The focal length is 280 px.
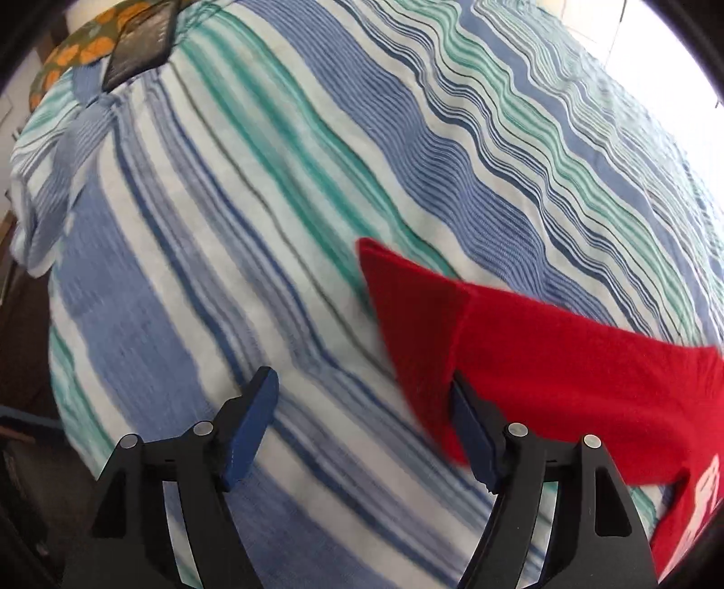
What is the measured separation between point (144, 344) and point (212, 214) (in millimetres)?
72

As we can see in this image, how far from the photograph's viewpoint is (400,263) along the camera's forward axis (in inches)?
4.48

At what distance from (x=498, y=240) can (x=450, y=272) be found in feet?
0.134

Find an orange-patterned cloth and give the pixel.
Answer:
(86,45)

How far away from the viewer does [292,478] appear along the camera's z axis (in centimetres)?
8.8

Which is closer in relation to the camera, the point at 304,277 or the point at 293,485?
the point at 293,485

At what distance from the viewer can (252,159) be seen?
5.32 inches

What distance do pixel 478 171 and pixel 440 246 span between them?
2.74 inches

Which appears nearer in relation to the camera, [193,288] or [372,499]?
[372,499]

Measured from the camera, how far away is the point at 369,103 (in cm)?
15.3

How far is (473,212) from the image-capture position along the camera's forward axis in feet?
0.480

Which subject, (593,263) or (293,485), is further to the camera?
(593,263)

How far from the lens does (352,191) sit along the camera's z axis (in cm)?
14.3

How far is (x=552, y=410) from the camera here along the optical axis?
0.321 ft

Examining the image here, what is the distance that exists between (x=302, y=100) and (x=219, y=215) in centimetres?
9.3

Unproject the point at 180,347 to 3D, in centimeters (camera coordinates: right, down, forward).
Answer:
(-7.5, 2.0, 9.9)

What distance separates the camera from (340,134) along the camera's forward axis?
0.148 metres

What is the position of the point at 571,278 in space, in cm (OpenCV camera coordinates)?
(13.6, -1.3, 13.8)
